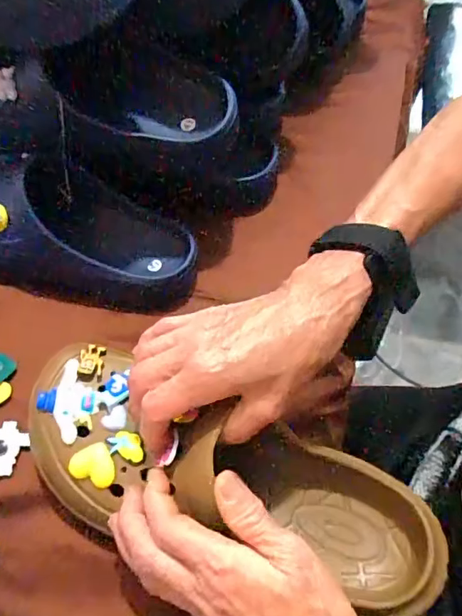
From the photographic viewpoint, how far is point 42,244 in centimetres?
43.6

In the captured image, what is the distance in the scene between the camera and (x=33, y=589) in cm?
34.0

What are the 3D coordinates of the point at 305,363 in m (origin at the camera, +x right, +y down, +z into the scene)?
(0.042, 0.031, 0.279)

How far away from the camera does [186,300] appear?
46.5 centimetres

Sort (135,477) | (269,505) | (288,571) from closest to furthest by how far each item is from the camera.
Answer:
(288,571), (135,477), (269,505)

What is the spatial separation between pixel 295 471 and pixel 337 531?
47mm

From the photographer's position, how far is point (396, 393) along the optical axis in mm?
538

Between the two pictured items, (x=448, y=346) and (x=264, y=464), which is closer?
(x=264, y=464)

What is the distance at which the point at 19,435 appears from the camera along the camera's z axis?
38.8 cm

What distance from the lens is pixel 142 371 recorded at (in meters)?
0.31

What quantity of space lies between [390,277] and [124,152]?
27.0 centimetres

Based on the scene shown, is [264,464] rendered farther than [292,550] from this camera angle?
Yes

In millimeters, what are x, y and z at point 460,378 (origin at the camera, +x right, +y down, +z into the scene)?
(502, 154, 1100)

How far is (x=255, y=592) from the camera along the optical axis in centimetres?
25.8

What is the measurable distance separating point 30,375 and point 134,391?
0.533 feet

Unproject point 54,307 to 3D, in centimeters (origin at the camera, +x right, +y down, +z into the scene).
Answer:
(-16.3, -0.1, 45.3)

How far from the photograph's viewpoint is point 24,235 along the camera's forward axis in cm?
43.4

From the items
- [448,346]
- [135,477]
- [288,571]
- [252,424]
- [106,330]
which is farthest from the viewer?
[448,346]

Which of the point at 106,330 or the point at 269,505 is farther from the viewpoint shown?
the point at 106,330

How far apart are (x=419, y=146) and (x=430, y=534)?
0.26m

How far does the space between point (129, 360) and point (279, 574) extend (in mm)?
183

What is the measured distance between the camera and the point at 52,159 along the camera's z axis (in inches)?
17.17

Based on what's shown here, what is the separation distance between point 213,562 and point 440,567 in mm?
152
